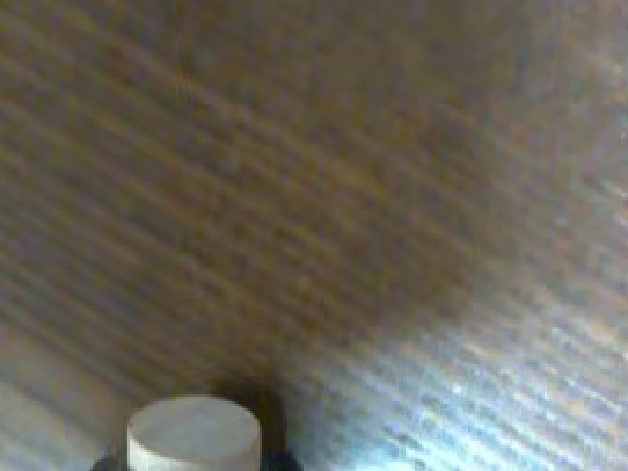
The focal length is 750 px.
true distance pixel (605, 3) to pixel (612, 339) - 3.9 centimeters
distance from camera to pixel (330, 235) - 9.3 centimeters
pixel (605, 3) z distance from camera - 9.0 centimeters
sensor-to-pixel (459, 286) distance - 9.5 centimeters
pixel (52, 117) z distance from camera - 8.7 centimeters
estimated 3D distance, pixel (52, 117) to pixel (459, 286) - 5.3 centimeters
